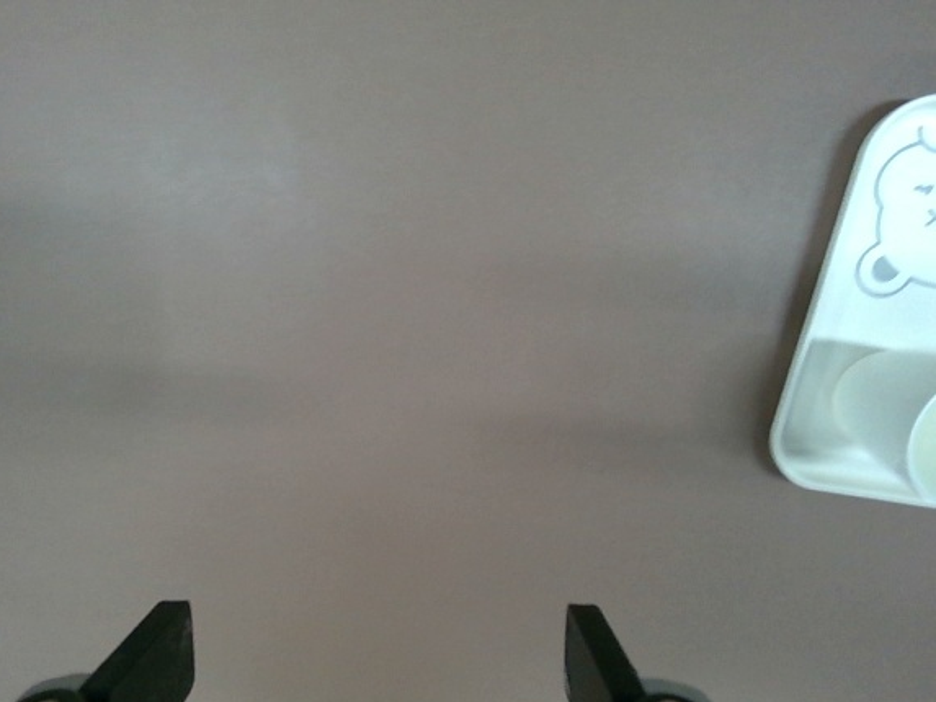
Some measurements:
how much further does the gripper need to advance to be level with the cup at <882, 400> approx. 17.2 cm
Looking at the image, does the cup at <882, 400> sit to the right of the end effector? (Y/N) Y
